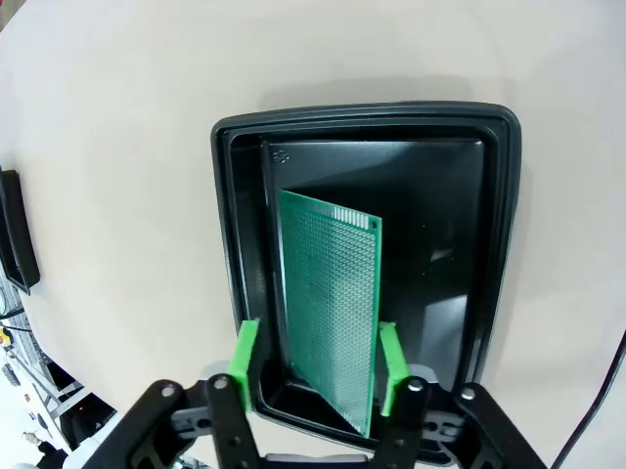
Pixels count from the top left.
Prompt: Let me know the depth of pixel (63, 288).
[1] 36.5cm
[2] 20.9cm
Response: 1

Prompt: Is pixel (392, 100) or is pixel (97, 233) the farther one from the camera?
[1] pixel (392, 100)
[2] pixel (97, 233)
Response: 2

Prompt: In this picture, how far from the camera is pixel (356, 432)?
[1] 19.3cm
[2] 10.7cm
Response: 1

